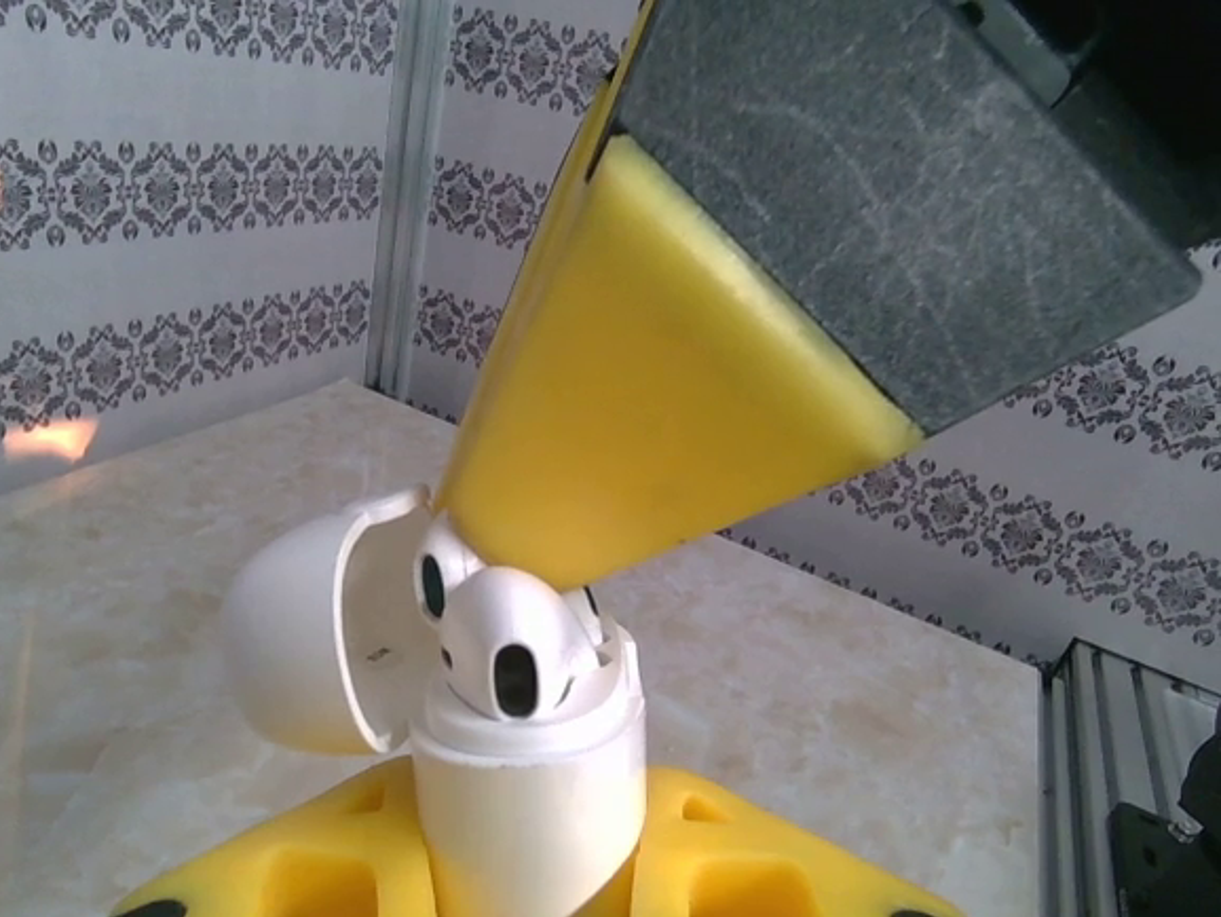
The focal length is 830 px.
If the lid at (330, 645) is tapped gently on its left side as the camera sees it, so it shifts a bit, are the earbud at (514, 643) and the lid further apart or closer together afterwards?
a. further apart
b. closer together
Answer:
b
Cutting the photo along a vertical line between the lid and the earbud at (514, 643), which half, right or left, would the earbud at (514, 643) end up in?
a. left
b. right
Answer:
b
